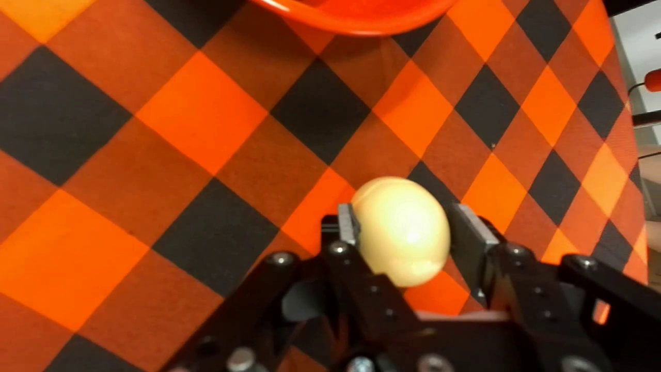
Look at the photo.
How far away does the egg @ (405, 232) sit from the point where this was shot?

150 millimetres

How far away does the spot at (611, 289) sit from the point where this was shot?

105 millimetres

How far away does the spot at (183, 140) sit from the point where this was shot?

164 millimetres

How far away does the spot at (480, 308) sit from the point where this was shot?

233 millimetres

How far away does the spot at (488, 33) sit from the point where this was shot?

239 millimetres

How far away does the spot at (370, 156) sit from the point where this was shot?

202 millimetres

